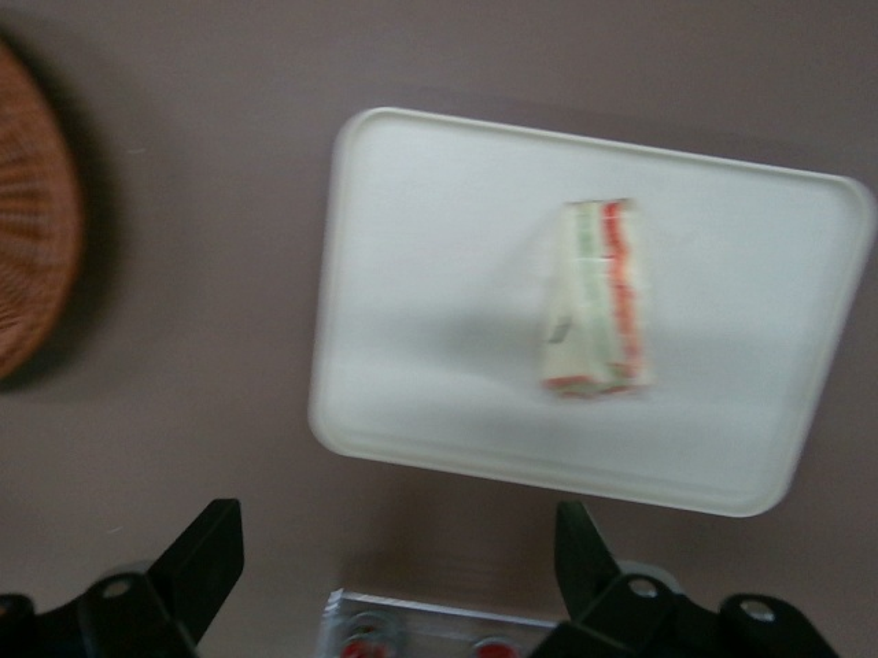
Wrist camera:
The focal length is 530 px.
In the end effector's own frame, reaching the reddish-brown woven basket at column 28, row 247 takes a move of 30cm to the left, 8cm up and 25cm forward.
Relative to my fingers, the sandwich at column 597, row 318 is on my right.
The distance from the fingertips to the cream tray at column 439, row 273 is 25cm.
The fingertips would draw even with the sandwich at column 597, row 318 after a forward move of 24cm.
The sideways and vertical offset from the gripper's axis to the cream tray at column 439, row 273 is 1cm to the right and 6cm up.
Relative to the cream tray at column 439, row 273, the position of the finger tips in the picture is lower.
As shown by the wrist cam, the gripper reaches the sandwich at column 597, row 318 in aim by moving up.
